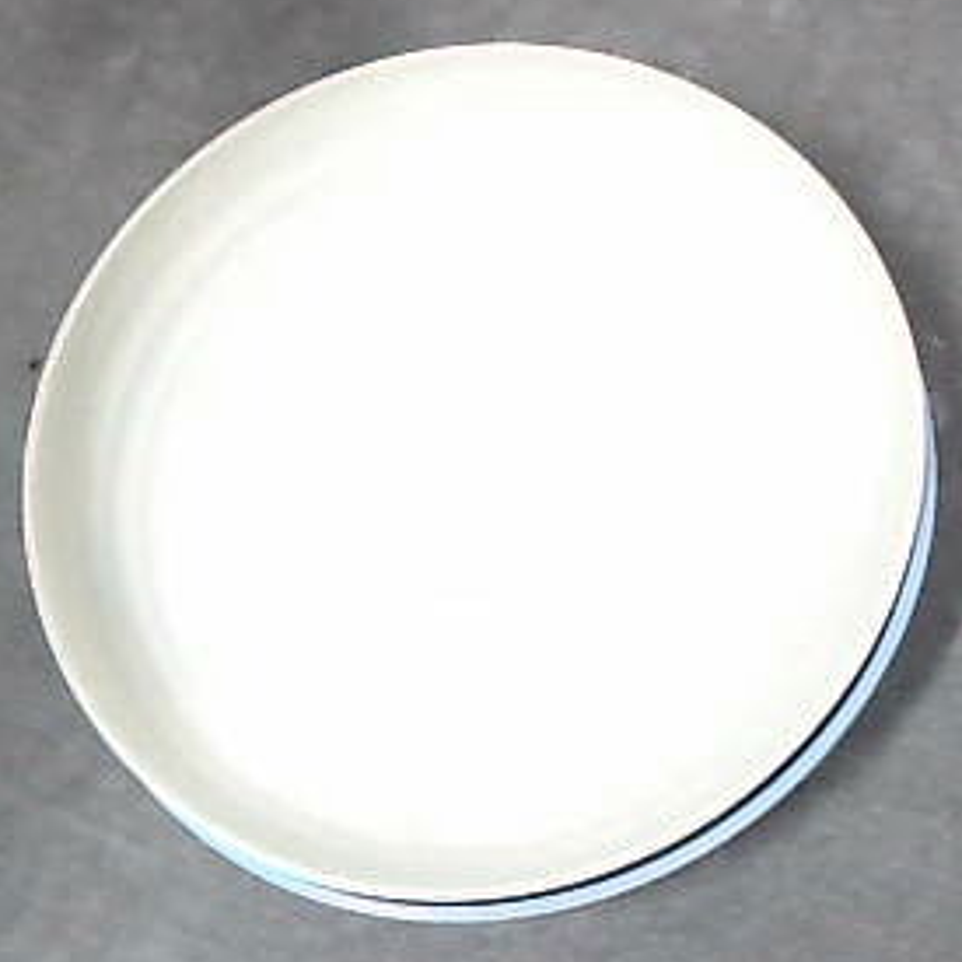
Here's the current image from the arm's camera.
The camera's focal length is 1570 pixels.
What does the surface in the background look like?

It is a plain grey surface with a slightly mottled look.

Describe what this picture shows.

An empty white plate sits on top of a light blue one, seen from above against a grey surface.

For my lab report, what is the width of the white plate located at (477, 474)? Tell me briefly.

Just about 0.207 metres.

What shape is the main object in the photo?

It is round, with a raised rim.

